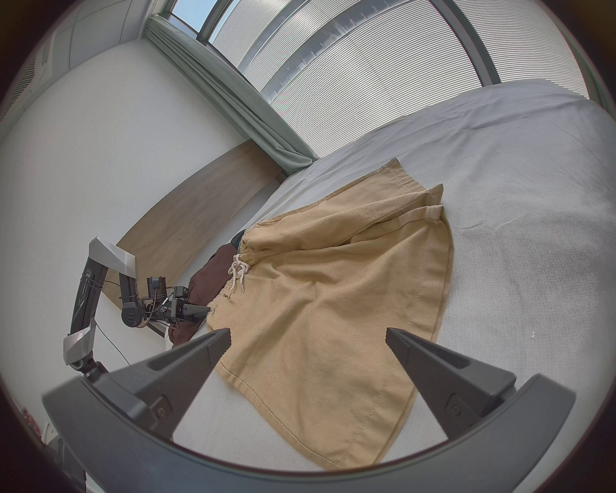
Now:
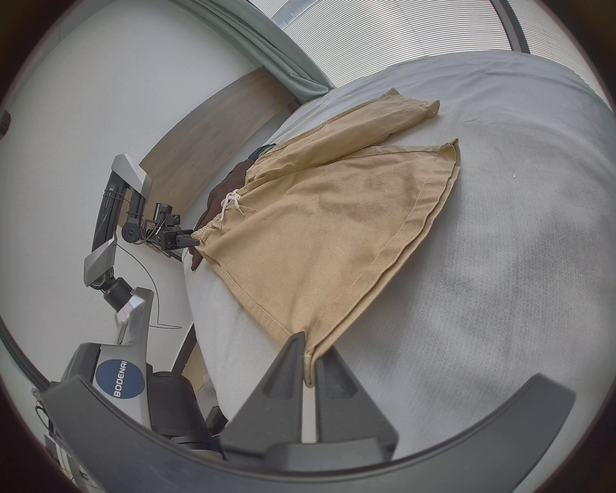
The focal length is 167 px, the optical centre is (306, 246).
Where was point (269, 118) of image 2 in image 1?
[257, 191]
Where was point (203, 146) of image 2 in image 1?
[191, 220]
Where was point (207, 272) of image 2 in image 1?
hidden
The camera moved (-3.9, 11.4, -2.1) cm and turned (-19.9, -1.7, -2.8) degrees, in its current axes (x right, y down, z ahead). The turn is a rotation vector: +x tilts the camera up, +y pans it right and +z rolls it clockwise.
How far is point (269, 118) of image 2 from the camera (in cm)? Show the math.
Match in image 1: (257, 191)
Lens distortion: too large to triangulate
Estimated depth: about 100.9 cm
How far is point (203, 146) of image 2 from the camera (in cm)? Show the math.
Match in image 1: (191, 220)
Lens distortion: too large to triangulate
Estimated depth: about 80.1 cm
